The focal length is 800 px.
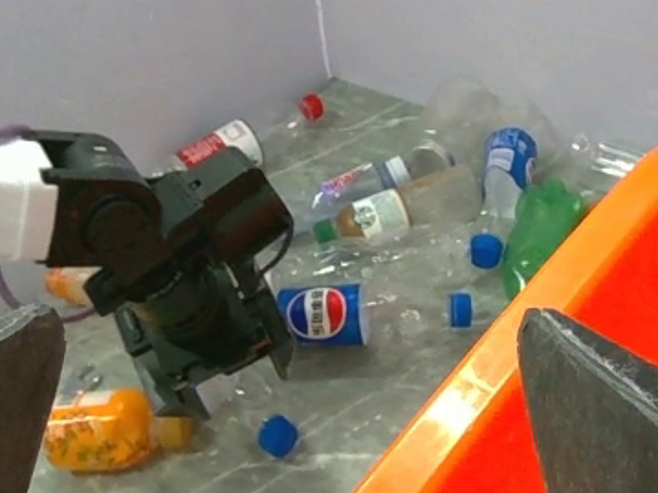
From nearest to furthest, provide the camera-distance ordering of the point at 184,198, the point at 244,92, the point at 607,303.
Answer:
the point at 607,303, the point at 184,198, the point at 244,92

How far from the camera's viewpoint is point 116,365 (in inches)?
30.82

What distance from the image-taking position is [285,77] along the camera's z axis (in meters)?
1.056

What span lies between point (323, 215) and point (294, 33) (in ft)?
1.038

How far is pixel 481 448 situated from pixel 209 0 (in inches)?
31.92

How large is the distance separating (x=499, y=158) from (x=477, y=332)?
190mm

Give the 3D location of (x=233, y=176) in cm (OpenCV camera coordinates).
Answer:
(-6.0, -4.4, 50.0)

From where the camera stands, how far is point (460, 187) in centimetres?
81.0

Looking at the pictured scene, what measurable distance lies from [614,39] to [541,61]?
0.093 meters

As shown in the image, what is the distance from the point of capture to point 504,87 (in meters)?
0.898

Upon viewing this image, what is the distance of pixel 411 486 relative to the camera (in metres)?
0.203

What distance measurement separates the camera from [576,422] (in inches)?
4.68

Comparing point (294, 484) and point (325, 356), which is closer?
point (294, 484)

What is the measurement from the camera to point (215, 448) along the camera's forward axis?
27.17 inches

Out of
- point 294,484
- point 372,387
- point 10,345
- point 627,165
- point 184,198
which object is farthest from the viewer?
point 627,165

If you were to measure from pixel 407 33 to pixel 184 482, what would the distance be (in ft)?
1.905

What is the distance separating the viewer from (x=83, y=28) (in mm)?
821

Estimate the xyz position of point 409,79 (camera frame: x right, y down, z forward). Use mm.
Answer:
(102, -211, 1002)

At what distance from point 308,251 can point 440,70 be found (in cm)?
29.8

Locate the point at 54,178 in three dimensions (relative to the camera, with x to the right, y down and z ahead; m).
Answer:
(-0.145, -0.036, 0.417)

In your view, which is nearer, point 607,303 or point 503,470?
point 503,470

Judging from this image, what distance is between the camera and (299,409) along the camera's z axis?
700mm

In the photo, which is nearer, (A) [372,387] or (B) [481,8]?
(A) [372,387]
